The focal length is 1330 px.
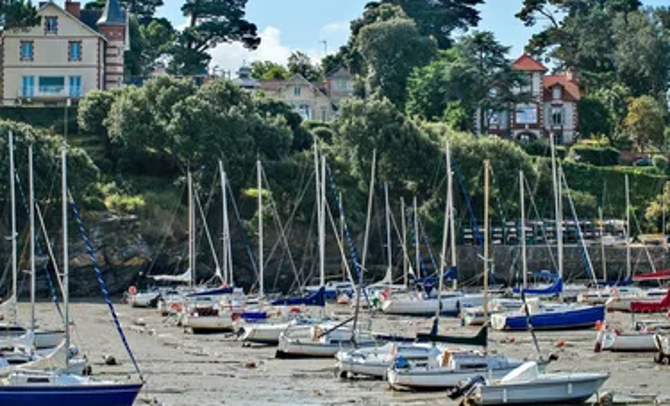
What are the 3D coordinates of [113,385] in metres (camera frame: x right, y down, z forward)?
(-5.92, 4.87, 35.57)

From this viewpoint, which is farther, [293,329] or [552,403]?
[293,329]

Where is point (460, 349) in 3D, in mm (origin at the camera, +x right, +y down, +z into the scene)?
(4195, 4917, 45088)

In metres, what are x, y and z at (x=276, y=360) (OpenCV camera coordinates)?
(-2.17, 5.78, 49.12)

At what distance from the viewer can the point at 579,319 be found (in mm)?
59559

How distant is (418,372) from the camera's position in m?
40.6

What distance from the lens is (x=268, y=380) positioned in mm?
43397

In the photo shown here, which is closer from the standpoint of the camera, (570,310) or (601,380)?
(601,380)

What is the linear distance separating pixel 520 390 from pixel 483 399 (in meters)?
1.07

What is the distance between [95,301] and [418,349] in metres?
37.9

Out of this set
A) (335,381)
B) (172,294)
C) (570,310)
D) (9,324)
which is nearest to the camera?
(335,381)

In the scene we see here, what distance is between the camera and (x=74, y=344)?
51.8 m

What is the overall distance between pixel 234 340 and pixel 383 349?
1320cm

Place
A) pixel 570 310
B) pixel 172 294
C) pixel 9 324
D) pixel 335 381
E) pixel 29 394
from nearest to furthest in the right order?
pixel 29 394 < pixel 335 381 < pixel 9 324 < pixel 570 310 < pixel 172 294

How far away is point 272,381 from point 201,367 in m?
4.53

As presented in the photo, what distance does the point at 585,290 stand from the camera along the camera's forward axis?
73.1m

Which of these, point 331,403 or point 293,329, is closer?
point 331,403

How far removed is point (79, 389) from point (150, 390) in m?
5.09

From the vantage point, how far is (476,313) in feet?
203

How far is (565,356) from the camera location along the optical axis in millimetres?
49136

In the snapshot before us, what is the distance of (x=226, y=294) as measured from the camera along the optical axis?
224 ft

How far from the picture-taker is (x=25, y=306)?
69593 millimetres

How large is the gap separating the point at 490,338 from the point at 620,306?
15860 mm
